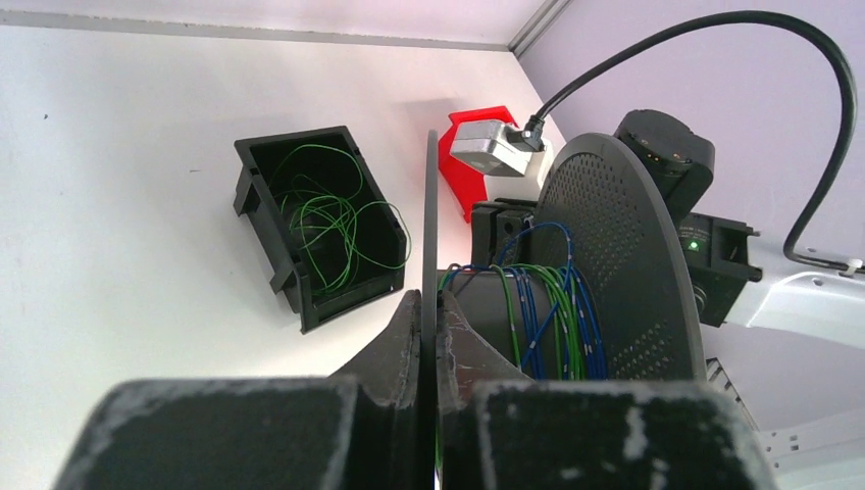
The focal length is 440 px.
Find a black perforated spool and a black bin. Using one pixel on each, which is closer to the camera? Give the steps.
Black perforated spool: at (602, 199), depth ≈ 16.0 cm
Black bin: at (287, 179), depth ≈ 48.0 cm
Compare the depths: 16.0 < 48.0
Closer to the camera: black perforated spool
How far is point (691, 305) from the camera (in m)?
0.112
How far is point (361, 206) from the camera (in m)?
0.470
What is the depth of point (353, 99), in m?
0.604
